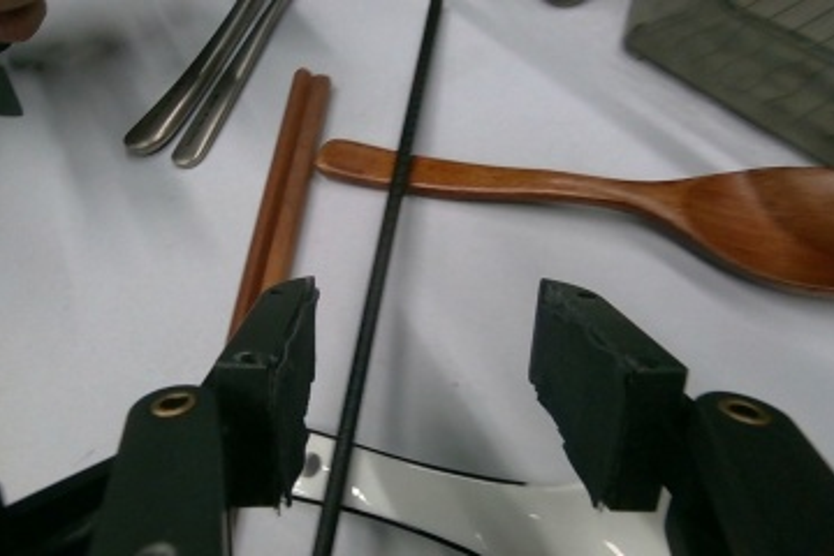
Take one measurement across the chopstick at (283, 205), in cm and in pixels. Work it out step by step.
True size ≈ 1.5 cm
Endpoints: (263, 200), (302, 210)
Size in pixels = √((302 - 263)² + (210 - 200)²) = 40 px
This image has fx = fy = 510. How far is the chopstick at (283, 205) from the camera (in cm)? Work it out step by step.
Depth = focal length · true size / size in pixels = 510 · 1.5 / 40 = 19.1 cm
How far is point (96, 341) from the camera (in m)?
0.163
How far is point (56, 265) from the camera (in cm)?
18.5
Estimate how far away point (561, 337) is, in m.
0.086
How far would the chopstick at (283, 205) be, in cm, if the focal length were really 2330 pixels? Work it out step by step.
Depth = focal length · true size / size in pixels = 2330 · 1.5 / 40 = 87.4 cm
